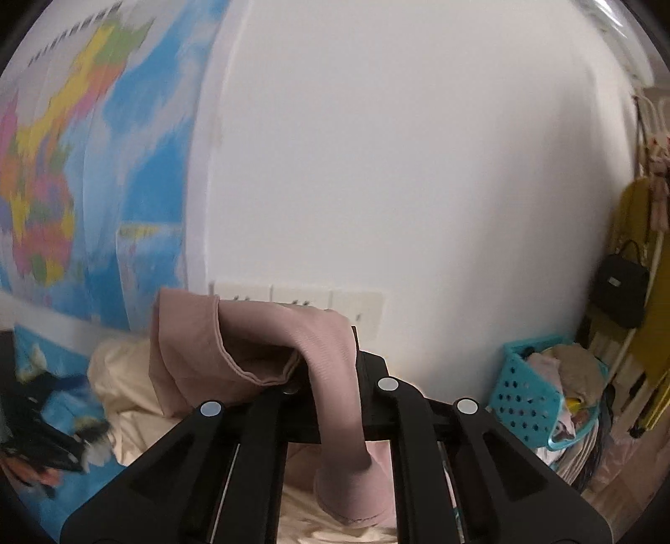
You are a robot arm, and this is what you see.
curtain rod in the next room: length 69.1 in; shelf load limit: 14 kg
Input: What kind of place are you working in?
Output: You are in an indoor room with a white wall that has a map on it.
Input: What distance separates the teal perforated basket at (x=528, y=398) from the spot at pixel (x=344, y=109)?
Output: 22.3 inches
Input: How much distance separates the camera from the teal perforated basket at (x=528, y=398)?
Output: 13.6 inches
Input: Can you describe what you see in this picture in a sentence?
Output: A black gripper is in front of a dusty pink piece of fabric, with a white wall behind it, a colorful map on the left, and a teal basket of clothes on the right.
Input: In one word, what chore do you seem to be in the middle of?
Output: Laundry
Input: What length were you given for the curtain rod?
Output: 69.1 in
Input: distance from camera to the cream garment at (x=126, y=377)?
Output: 9.9 inches
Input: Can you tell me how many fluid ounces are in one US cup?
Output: There are 8 fluid ounces in one US cup.
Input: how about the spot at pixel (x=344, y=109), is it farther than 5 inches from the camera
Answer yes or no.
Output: yes
